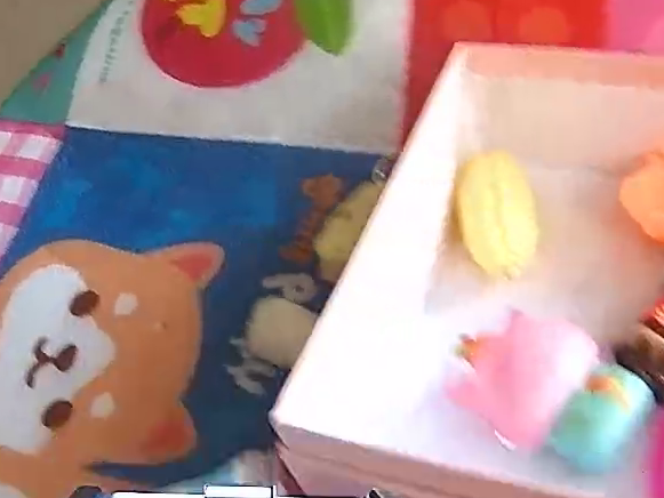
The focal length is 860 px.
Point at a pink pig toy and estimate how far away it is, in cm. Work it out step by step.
Position in the image: (521, 374)
Edges: (482, 418), (557, 318)
Size in the image = √((557 - 482)² + (418 - 318)²) = 125 px
Actual size ≈ 4.4 cm
Distance = focal length · actual size / size in the image = 860 · 4.4 / 125 = 30.3 cm
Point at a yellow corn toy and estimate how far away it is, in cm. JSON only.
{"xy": [496, 214], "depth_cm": 34.0}
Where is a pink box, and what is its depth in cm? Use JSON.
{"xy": [598, 115], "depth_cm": 33.5}
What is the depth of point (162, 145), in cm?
46.3
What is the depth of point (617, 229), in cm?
33.5
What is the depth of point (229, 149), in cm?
44.8
